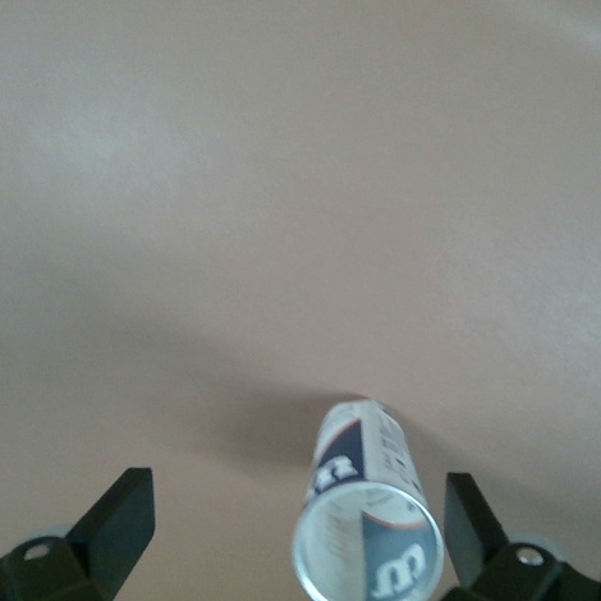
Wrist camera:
1. What's the hand-relative offset to the can seen at (368,546)? Tell me briefly.
It needs 3.2 cm to the right, 8.8 cm down and 12.3 cm forward.
